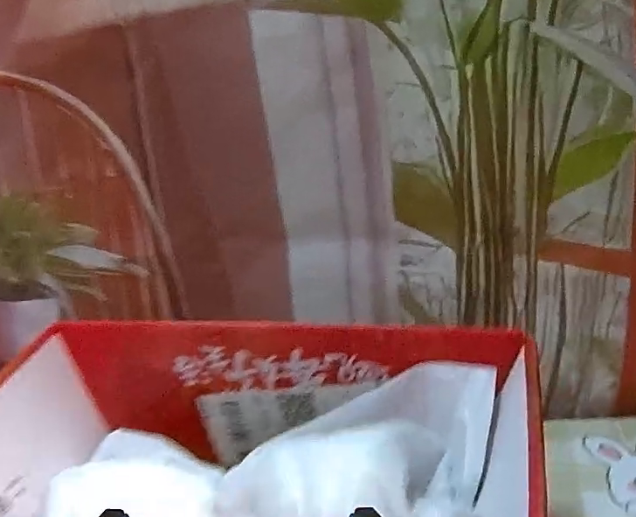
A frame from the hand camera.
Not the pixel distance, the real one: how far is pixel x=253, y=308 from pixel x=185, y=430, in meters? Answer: About 0.184m.
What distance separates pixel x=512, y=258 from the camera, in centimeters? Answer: About 49.1cm.
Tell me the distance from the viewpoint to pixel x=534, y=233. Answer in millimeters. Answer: About 477mm.
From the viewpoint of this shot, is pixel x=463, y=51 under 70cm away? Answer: Yes.
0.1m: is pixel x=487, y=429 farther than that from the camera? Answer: Yes.
